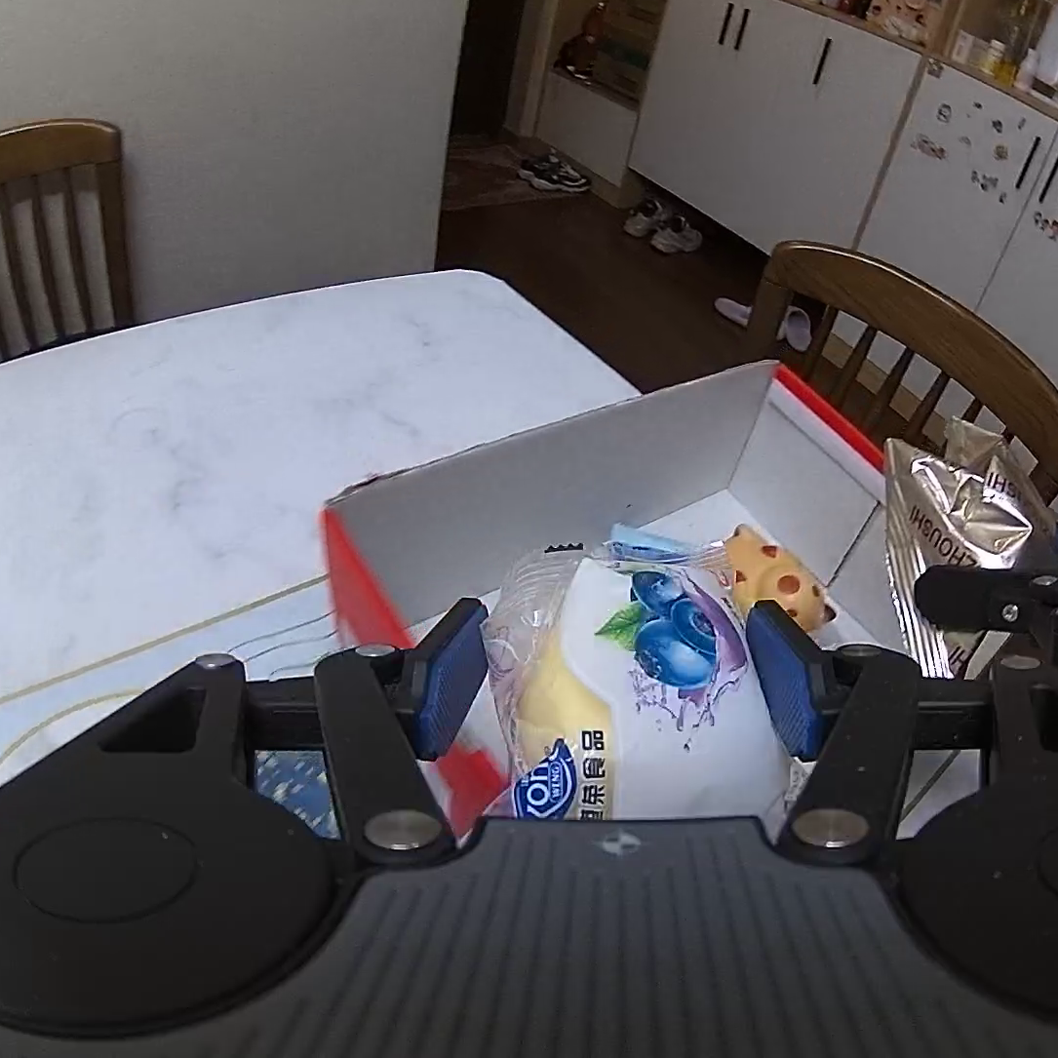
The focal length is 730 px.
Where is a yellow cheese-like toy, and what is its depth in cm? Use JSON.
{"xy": [772, 581], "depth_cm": 37.8}
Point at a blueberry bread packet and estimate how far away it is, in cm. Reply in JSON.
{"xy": [635, 697], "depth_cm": 12.3}
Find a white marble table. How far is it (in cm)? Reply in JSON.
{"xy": [137, 454], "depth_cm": 40.3}
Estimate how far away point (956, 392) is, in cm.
183.3
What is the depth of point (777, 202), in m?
2.17
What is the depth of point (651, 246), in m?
2.58
